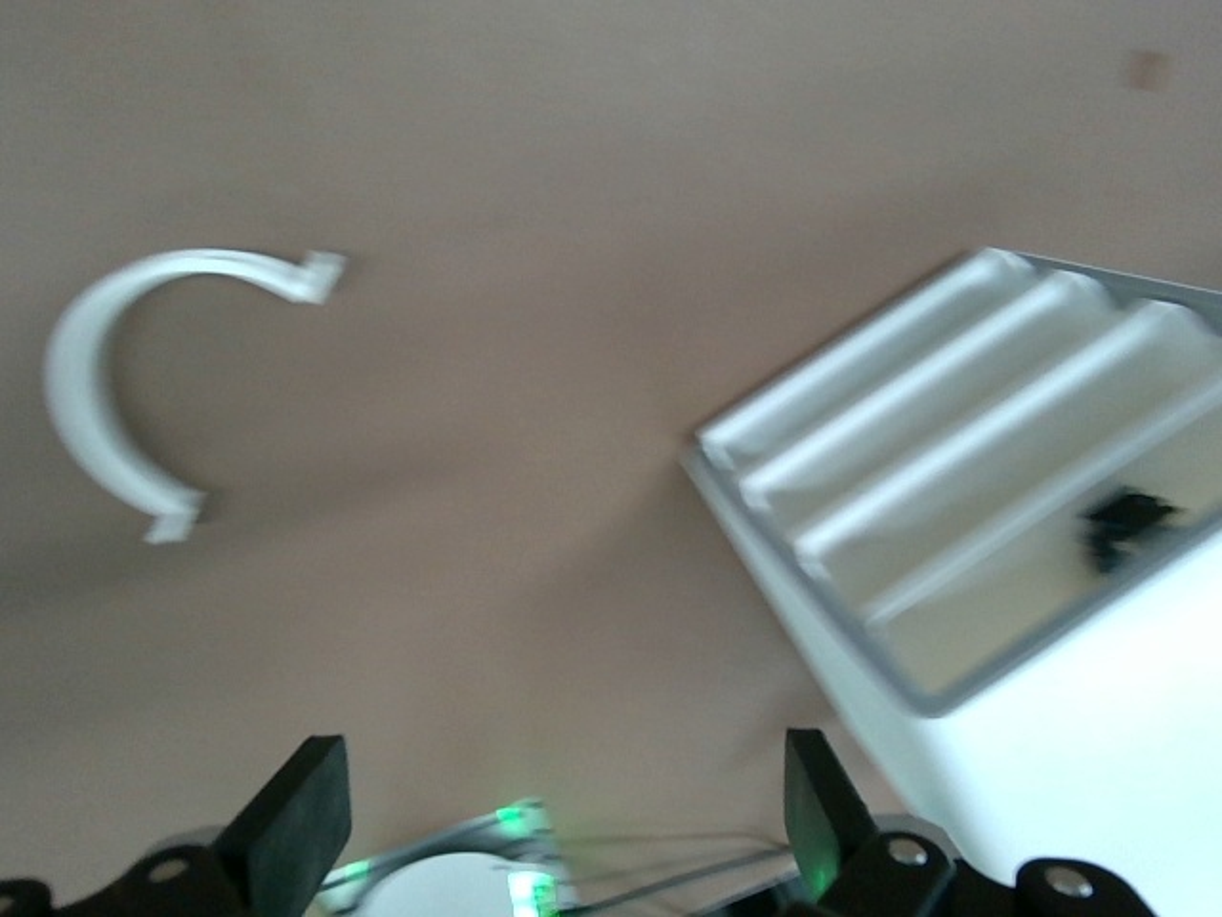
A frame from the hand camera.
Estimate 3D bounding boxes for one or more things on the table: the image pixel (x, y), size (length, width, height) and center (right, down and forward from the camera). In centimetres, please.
white C-shaped plastic part: [79, 396]; [20.3, 10.6, 2.2]; [-24.9, -5.2, 41.3] cm

